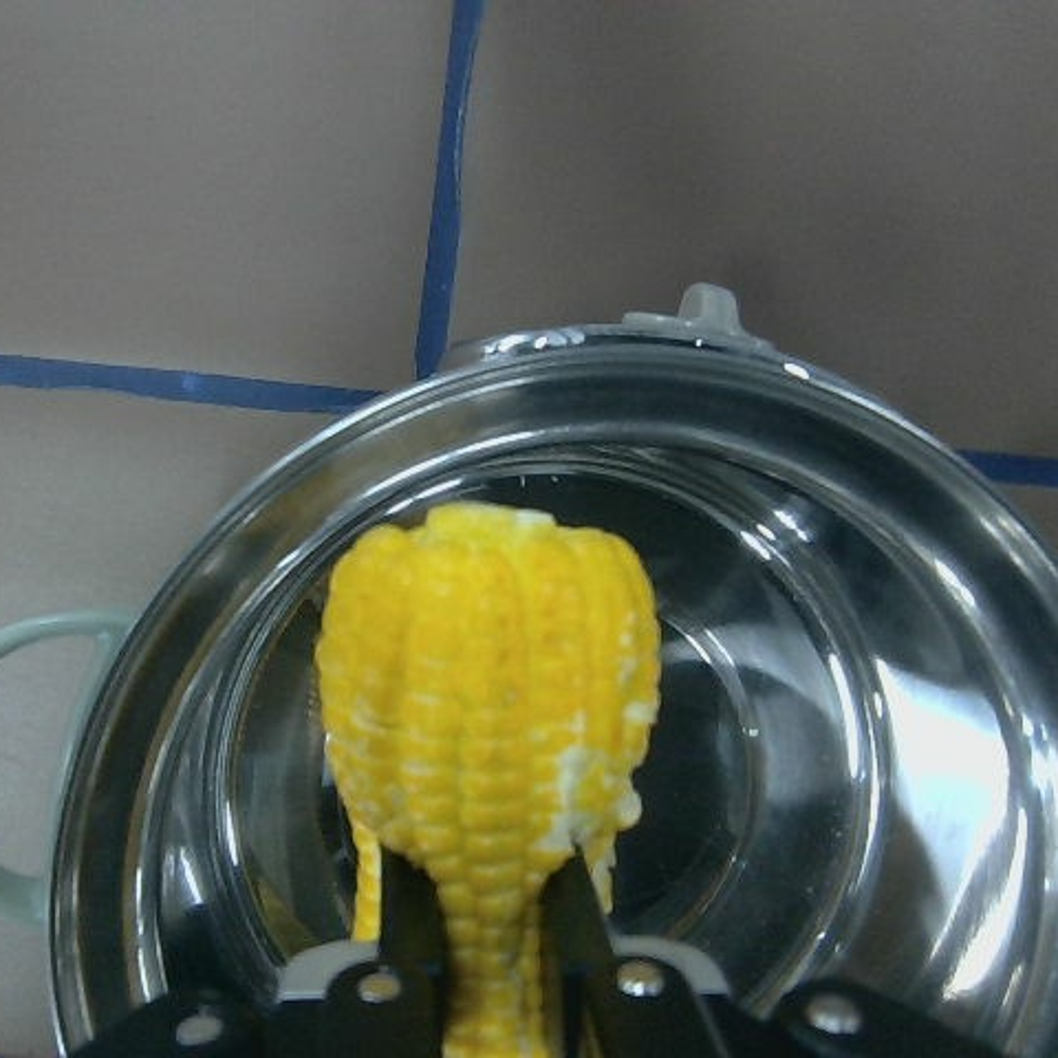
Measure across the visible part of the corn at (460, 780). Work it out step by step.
True span ≈ 4.5 cm
Opposite edges: (336, 780), (629, 780)
Span in pixels = 629 − 336 = 293 px
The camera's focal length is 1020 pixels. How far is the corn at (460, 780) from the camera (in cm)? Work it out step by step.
Distance = focal length × true span ÷ span in pixels = 1020 × 4.5 ÷ 293 = 15.7 cm
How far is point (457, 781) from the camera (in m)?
0.147
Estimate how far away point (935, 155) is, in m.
0.345
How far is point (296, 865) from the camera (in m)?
0.278
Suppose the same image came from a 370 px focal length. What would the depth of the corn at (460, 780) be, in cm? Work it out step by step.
Distance = focal length × true span ÷ span in pixels = 370 × 4.5 ÷ 293 = 5.7 cm
